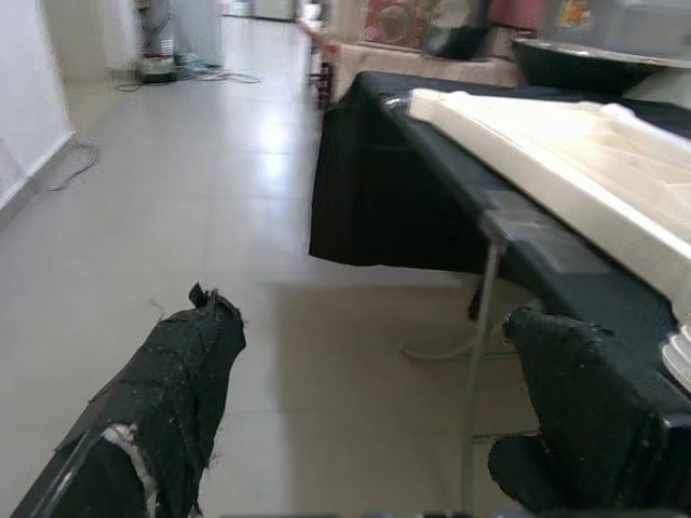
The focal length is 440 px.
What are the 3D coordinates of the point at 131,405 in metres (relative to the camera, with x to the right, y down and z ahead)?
(-0.031, 0.020, 0.063)

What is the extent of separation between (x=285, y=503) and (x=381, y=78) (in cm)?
81.7

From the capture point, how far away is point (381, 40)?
3.858 feet

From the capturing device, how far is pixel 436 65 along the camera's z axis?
3.985 feet

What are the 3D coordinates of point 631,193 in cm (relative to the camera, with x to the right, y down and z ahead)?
(30.3, -7.3, 47.6)

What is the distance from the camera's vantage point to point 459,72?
1.237m

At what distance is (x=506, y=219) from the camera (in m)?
0.421

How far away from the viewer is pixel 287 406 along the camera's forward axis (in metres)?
0.980

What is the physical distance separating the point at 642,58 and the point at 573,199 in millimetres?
760

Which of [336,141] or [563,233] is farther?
[336,141]

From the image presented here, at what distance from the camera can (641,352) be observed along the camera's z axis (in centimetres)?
28.3

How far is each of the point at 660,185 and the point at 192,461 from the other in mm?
534

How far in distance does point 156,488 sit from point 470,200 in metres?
0.432

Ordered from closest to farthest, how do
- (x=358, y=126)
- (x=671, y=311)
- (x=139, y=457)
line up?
(x=139, y=457), (x=671, y=311), (x=358, y=126)

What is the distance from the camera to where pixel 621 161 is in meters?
0.509

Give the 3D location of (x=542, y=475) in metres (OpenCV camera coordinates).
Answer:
(0.036, 0.040, 0.083)

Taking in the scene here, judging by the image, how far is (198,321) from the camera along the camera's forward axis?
86 millimetres

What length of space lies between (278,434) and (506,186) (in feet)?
2.295

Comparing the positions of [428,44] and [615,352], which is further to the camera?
[428,44]

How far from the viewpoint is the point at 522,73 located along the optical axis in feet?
3.573

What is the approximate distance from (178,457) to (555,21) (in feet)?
4.159

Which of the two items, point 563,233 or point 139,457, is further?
point 563,233

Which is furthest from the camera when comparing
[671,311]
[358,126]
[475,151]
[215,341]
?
[358,126]
